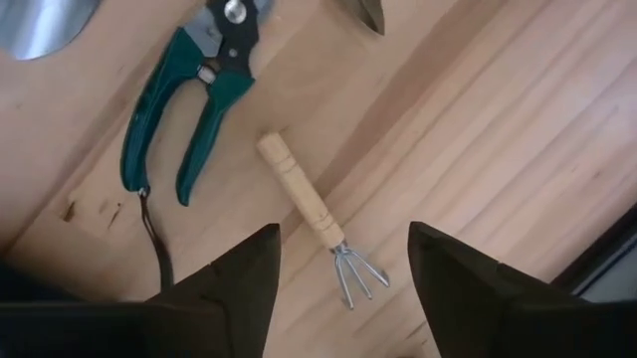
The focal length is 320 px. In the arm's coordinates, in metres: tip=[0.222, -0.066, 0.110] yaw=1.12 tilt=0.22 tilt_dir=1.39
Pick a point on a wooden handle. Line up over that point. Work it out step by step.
Wooden handle: pixel (273, 148)
Going straight down, the gripper lands at: (295, 158)
Error right in the image ~ -0.015 m
Error up in the image ~ 0.007 m
Image right, in the arm's axes = (cos(yaw), sin(yaw)) = (cos(1.12), sin(1.12)) = (0.436, 0.900)
Image up, in the arm's axes = (-sin(yaw), cos(yaw)) = (-0.900, 0.436)
Move = error right * image right + error up * image up = -0.015 * (0.436, 0.900) + 0.007 * (-0.900, 0.436) = (-0.013, -0.010) m
New position = tip + move = (0.222, -0.066) + (-0.013, -0.010) = (0.209, -0.076) m
Length of the move = sqrt((-0.013)**2 + (-0.010)**2) = 0.016 m
Lined up before moving (within 0.02 m)? 0.016 < 0.02, so yes
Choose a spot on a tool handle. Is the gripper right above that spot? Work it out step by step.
Tool handle: pixel (231, 85)
Going straight down, the gripper lands at: (295, 158)
Error right in the image ~ -0.037 m
Error up in the image ~ 0.047 m
Image right, in the arm's axes = (cos(yaw), sin(yaw)) = (cos(1.12), sin(1.12)) = (0.436, 0.900)
Image up, in the arm's axes = (-sin(yaw), cos(yaw)) = (-0.900, 0.436)
Move = error right * image right + error up * image up = -0.037 * (0.436, 0.900) + 0.047 * (-0.900, 0.436) = (-0.058, -0.013) m
New position = tip + move = (0.222, -0.066) + (-0.058, -0.013) = (0.164, -0.079) m
Length of the move = sqrt((-0.058)**2 + (-0.013)**2) = 0.059 m
Lined up (within 0.02 m)? 0.059 >= 0.02, so no
